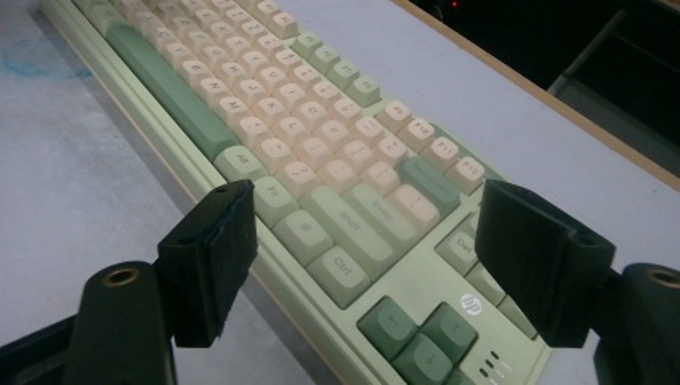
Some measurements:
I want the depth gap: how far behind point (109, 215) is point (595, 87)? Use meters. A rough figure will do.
Approx. 1.20 meters
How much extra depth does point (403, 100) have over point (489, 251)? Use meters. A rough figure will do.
Approx. 0.21 meters
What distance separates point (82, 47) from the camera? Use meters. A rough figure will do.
Approx. 0.21 meters
